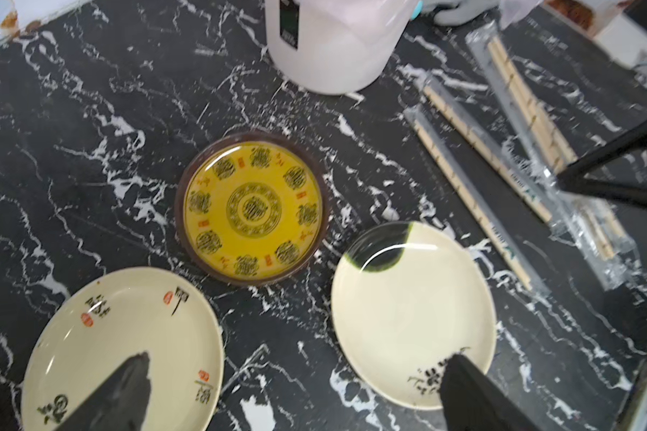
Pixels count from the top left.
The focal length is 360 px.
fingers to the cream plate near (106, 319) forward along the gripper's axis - 158mm
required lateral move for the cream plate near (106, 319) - left
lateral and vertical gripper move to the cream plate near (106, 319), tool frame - 162mm left and 154mm down
